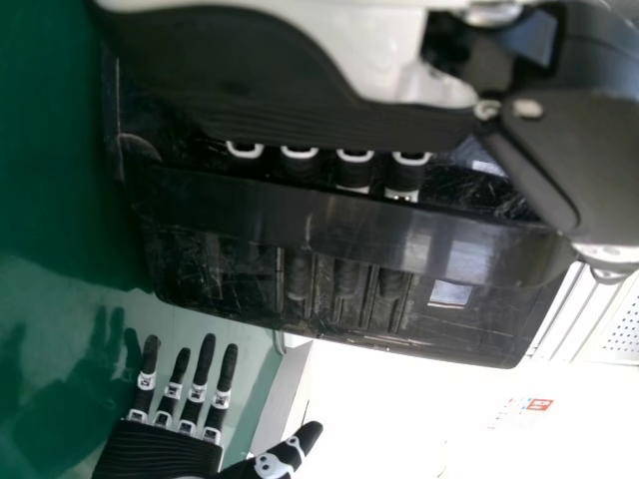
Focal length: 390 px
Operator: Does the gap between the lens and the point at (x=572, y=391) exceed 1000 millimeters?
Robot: No
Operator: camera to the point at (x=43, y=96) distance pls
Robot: Roughly 136 millimeters
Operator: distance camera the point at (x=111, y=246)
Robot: Roughly 208 millimeters
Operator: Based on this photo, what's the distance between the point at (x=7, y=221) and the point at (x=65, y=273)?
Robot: Roughly 50 millimeters
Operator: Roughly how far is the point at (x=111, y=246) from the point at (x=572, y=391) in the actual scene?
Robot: Roughly 903 millimeters
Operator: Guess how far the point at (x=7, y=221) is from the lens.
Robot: Roughly 132 millimeters
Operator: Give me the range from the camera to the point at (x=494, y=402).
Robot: Roughly 766 millimeters
